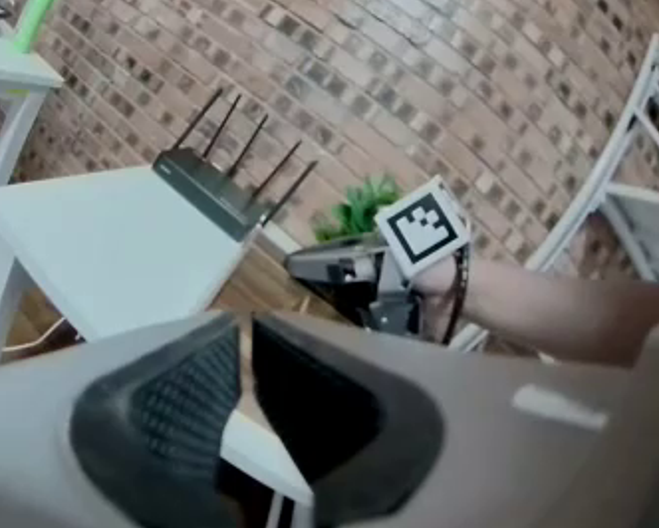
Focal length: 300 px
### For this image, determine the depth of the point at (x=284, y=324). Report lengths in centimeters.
11.1 cm

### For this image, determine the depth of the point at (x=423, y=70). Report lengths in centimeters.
67.4 cm

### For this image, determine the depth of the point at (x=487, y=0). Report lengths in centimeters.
60.6 cm

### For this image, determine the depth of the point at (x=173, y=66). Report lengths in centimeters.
62.4 cm

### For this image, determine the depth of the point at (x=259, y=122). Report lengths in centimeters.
70.3 cm

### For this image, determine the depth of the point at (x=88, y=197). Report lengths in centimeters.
31.3 cm

